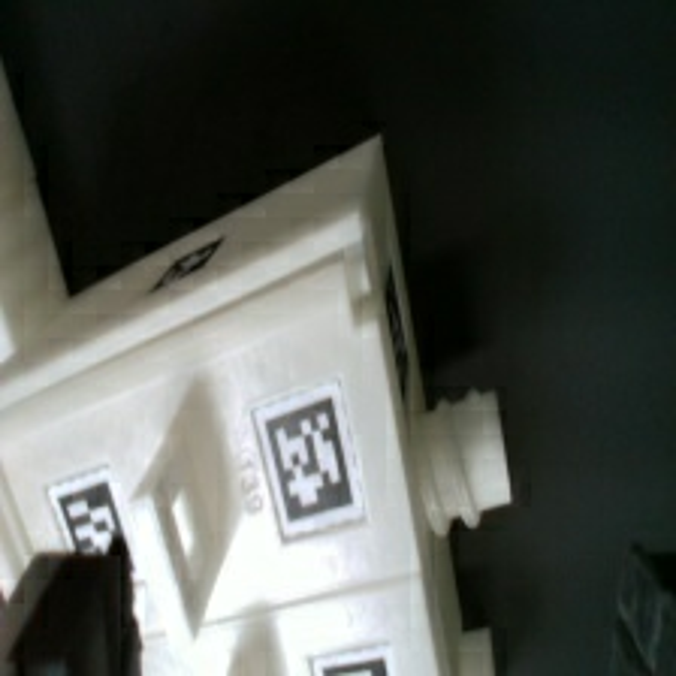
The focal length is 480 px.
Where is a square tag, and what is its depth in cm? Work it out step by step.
Position in the image: (306, 439)
Opposite edges: (266, 471), (354, 449)
Size in the image = √((354 − 266)² + (471 − 449)²) = 91 px
Actual size ≈ 2.6 cm
Distance = focal length × actual size ÷ size in the image = 480 × 2.6 ÷ 91 = 13.7 cm
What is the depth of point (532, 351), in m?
0.17
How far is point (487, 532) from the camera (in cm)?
19.4
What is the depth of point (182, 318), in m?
0.13
